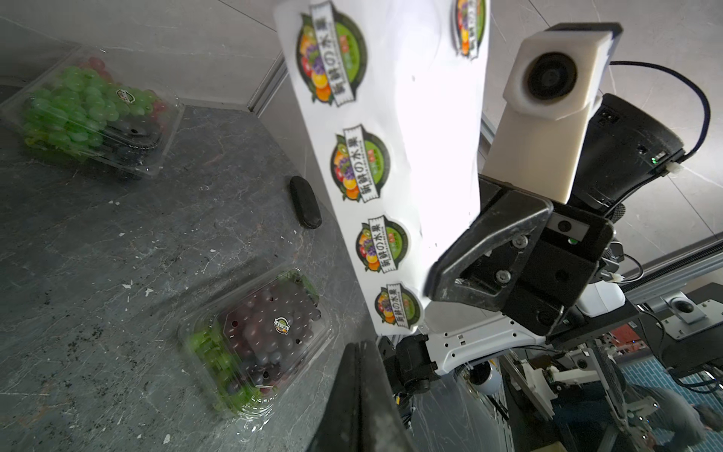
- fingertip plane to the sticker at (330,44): 1.2 centimetres
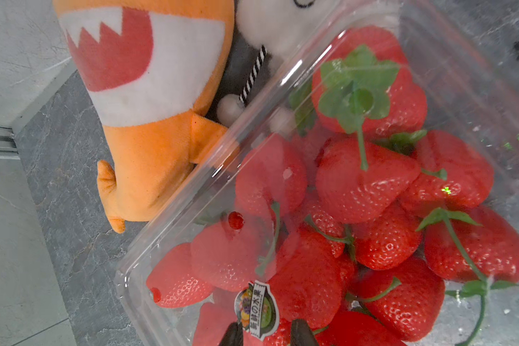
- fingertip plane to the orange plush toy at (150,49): 7.9 centimetres
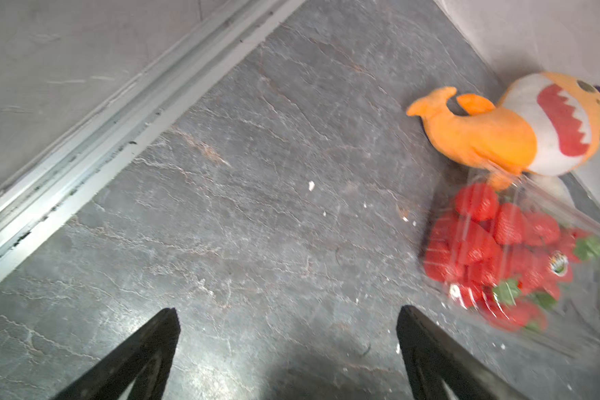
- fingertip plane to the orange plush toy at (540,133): 19.2 centimetres
